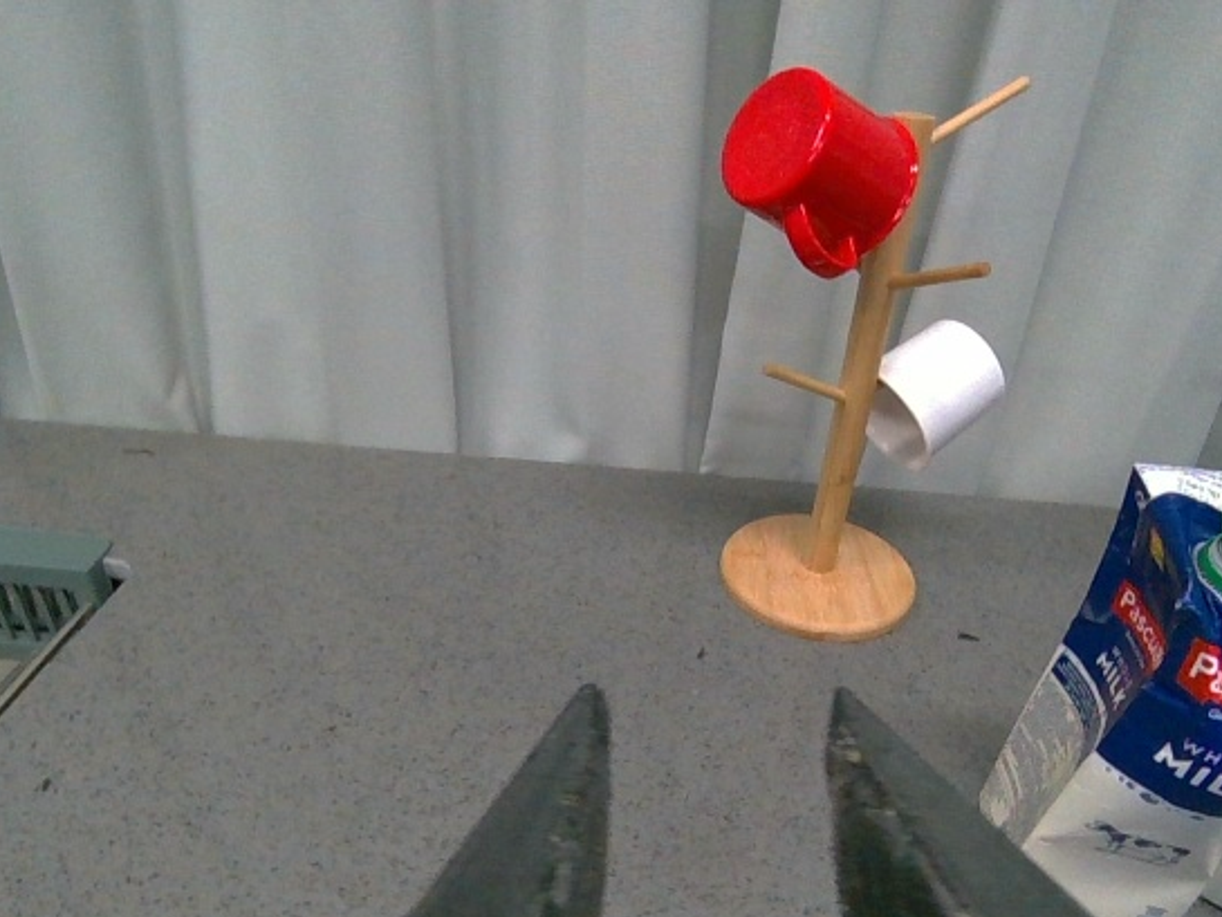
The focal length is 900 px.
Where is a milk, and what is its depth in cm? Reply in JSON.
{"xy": [1173, 696], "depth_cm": 30.7}
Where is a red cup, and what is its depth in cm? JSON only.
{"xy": [815, 158], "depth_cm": 39.7}
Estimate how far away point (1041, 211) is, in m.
0.592
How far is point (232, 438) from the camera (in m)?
0.729
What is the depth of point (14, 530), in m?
0.594
